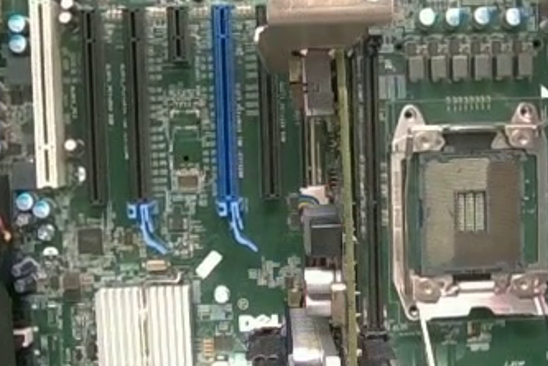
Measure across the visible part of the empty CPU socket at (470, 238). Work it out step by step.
True size ≈ 8.6 cm
Endpoints: (467, 125), (473, 308)
Size in pixels = √((473 - 467)² + (308 - 125)²) = 183 px
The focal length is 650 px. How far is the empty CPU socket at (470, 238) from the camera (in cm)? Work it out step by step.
Distance from the camera = focal length × true size / size in pixels = 650 × 8.6 / 183 = 30.5 cm
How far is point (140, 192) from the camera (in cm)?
30.5
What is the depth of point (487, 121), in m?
0.309
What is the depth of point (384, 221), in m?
0.309
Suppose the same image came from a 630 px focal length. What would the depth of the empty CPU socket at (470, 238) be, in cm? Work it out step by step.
Distance from the camera = focal length × true size / size in pixels = 630 × 8.6 / 183 = 29.6 cm
